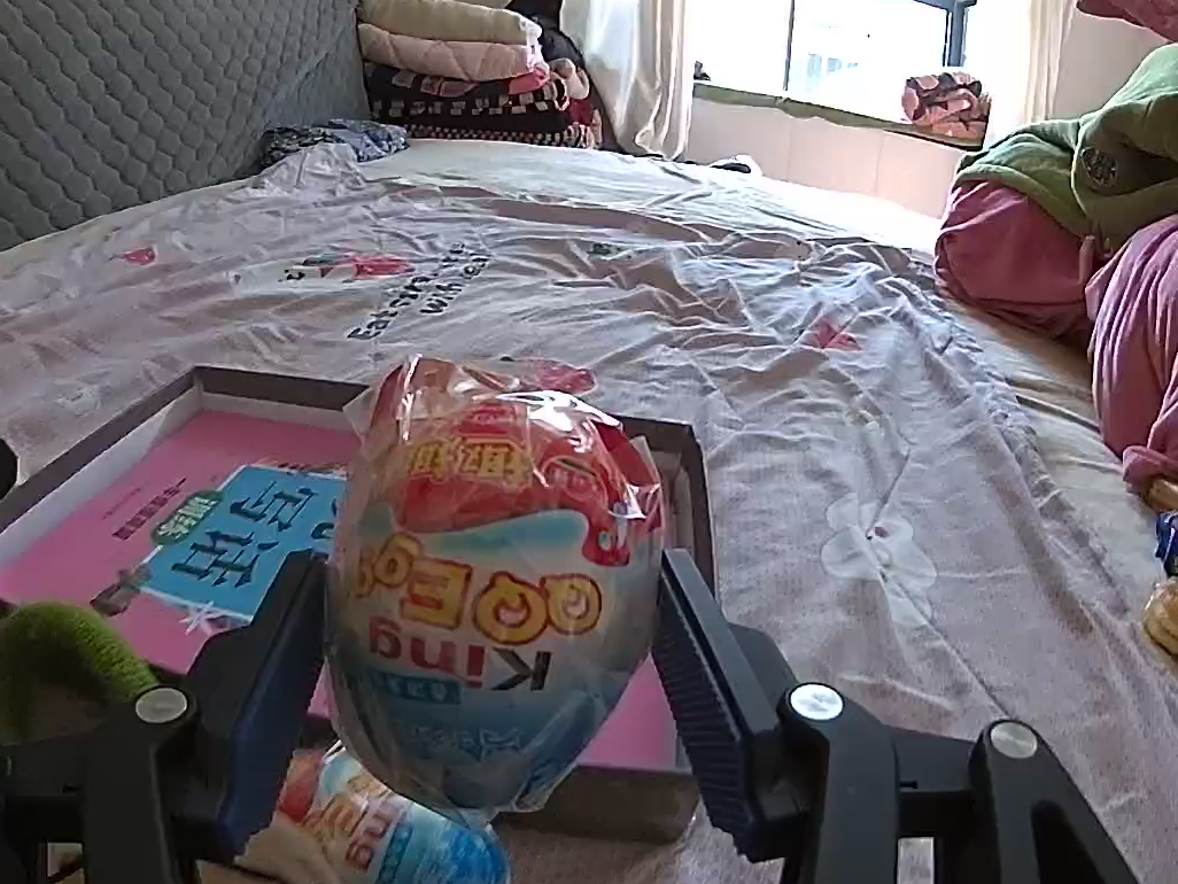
Prompt: A person stands in front of the camera, facing it. Which of their hands, right or left, is nearer to the like packet @ <401, 855>? Format: JSON
Response: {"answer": "right"}

Prompt: In a Cartesian frame with y pointing up over the image, would subtracting the y of the egg-shaped snack packet @ <500, 592> from the y of the like packet @ <401, 855> give a negative or positive number? Format: JSON
Response: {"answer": "negative"}

Prompt: Where should a highlight box go to cover the like packet @ <401, 855>, left or right? Format: JSON
Response: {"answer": "left"}

